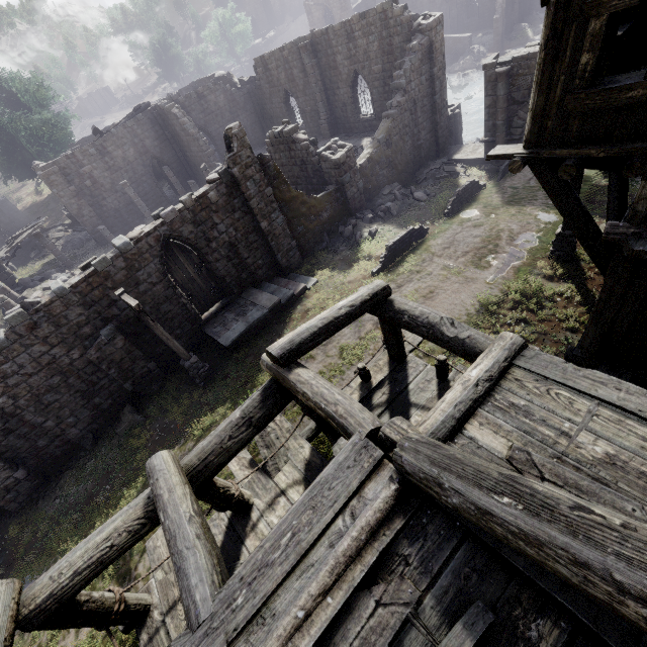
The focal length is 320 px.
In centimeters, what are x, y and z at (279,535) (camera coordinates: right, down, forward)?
(-42, 200, 306)

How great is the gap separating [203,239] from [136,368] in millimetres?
5992

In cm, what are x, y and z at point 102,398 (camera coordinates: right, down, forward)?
(-879, 300, 1287)

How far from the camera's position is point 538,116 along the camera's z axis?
6.30m

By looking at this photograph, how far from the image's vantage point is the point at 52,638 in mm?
8281

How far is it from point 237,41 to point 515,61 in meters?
78.7

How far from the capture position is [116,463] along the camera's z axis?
11.7 m

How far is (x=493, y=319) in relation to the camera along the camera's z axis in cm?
1102

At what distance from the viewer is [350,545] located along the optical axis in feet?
9.33

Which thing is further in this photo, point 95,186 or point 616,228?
point 95,186

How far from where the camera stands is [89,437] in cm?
1280

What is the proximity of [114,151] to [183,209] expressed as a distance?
20178 mm

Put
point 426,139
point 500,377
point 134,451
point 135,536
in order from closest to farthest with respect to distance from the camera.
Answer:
point 500,377 < point 135,536 < point 134,451 < point 426,139

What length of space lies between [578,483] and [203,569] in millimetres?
3497

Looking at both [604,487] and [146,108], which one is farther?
[146,108]

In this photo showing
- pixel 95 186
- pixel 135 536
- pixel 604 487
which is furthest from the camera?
pixel 95 186

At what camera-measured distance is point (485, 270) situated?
12664 mm

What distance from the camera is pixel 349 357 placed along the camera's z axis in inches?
450

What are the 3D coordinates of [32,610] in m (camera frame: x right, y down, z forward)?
(-3.58, 3.53, 3.98)

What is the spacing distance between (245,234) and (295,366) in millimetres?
11650

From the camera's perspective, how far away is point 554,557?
5.75 feet

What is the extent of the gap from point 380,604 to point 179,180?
113 feet

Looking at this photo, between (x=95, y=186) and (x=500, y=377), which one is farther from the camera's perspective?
(x=95, y=186)
